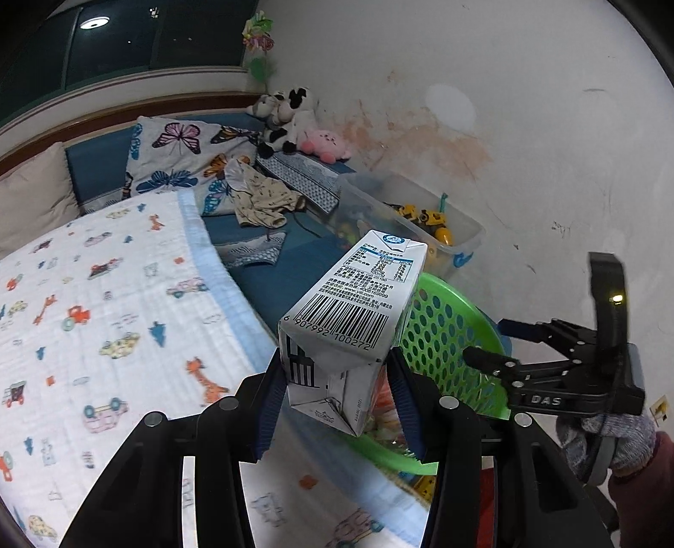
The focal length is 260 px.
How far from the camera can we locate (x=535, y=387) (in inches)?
4.93

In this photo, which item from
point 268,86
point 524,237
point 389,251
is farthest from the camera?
point 268,86

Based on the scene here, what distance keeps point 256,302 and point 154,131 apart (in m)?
0.834

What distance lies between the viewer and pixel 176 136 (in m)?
0.803

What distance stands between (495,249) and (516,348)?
14.65 inches

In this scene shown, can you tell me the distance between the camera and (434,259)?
68.5cm

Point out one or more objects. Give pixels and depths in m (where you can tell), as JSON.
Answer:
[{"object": "green mesh basket", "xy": [447, 330]}, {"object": "white cartoon-print blanket", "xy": [102, 318]}, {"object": "white milk carton", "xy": [349, 321], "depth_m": 0.106}]

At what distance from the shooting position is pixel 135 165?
740 millimetres

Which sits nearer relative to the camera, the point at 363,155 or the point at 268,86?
the point at 363,155

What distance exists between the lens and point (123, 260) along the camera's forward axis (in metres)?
0.261

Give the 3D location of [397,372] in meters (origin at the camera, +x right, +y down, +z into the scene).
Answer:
(0.025, 0.039, 0.098)

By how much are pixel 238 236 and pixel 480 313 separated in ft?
2.496

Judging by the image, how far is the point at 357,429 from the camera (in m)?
0.119

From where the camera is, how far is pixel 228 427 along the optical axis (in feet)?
0.208

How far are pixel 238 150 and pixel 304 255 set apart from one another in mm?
610

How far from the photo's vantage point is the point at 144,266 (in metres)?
0.266

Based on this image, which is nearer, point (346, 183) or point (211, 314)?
point (211, 314)

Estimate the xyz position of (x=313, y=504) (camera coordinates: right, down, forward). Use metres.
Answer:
(-0.017, 0.164, 0.134)
